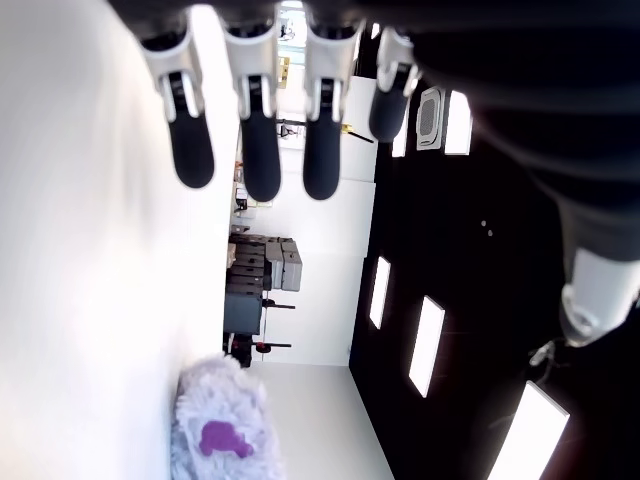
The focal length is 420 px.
Q: Depth reading at the spot at (81, 406)? (Unit: cm)
A: Its depth is about 8.8 centimeters.
Q: does the spot at (66, 389) exceed 6 centimeters in distance from the camera
A: yes
Q: Point to a white table.
A: (90, 301)
